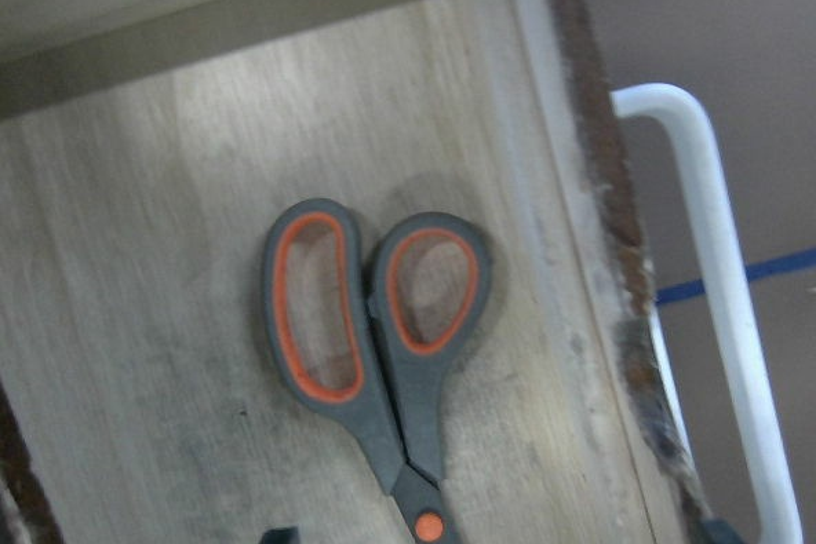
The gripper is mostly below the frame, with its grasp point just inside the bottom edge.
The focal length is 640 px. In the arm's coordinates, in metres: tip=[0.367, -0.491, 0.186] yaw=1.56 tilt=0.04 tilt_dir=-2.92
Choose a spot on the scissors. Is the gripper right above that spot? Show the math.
Scissors: pixel (379, 371)
Spot straight below the gripper: (480, 453)
Error right in the image ≈ -0.034 m
Error up in the image ≈ 0.032 m
Image right, in the arm's axes = (cos(yaw), sin(yaw)) = (cos(1.56), sin(1.56)) = (0.011, 1.000)
Image up, in the arm's axes = (-sin(yaw), cos(yaw)) = (-1.000, 0.011)
Move = error right * image right + error up * image up = -0.034 * (0.011, 1.000) + 0.032 * (-1.000, 0.011) = (-0.032, -0.034) m
New position = tip + move = (0.367, -0.491) + (-0.032, -0.034) = (0.335, -0.525) m
Length of the move = sqrt((-0.032)^2 + (-0.034)^2) = 0.047 m
Lined up (within 0.02 m)? 0.047 >= 0.02, so no
